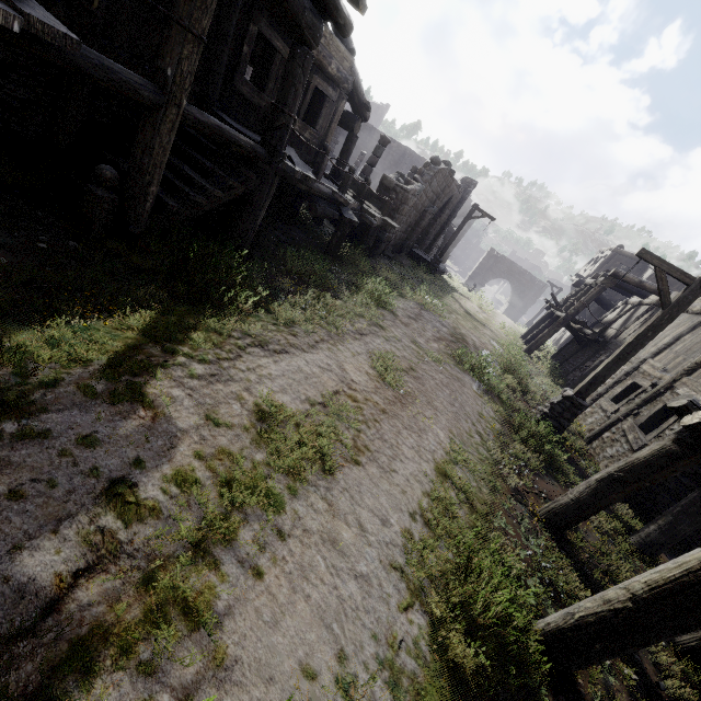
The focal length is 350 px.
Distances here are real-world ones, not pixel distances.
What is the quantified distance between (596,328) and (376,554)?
21819mm

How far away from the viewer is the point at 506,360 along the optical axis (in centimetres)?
1227

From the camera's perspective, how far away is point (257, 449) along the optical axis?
11.6 feet

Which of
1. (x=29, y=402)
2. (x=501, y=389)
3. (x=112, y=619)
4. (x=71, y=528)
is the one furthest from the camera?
(x=501, y=389)

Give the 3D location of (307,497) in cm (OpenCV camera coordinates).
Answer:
(-41, 141, 336)

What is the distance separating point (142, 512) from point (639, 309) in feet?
68.9

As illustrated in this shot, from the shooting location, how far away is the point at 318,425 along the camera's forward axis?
423 centimetres

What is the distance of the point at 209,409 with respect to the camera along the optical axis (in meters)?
3.57

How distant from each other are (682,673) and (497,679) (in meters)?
3.91

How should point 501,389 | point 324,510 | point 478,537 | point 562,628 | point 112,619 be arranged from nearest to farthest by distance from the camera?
point 112,619 → point 324,510 → point 562,628 → point 478,537 → point 501,389

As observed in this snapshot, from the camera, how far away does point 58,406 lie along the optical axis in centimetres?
275

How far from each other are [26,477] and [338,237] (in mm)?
10505

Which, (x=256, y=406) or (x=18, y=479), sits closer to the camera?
(x=18, y=479)

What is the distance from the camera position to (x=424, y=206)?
18.9 meters

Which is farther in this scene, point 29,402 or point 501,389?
point 501,389

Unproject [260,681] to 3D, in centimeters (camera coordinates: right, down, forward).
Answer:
(-54, 199, 210)

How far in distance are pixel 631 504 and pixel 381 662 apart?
8898mm

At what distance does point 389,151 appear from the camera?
4172cm

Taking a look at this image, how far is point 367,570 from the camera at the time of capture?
3049 mm

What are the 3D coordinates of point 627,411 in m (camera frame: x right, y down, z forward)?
(8.11, 1.78, 10.27)

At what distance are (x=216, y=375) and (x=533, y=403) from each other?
989 cm

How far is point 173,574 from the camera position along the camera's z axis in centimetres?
233

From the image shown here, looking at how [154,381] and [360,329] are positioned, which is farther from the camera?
[360,329]
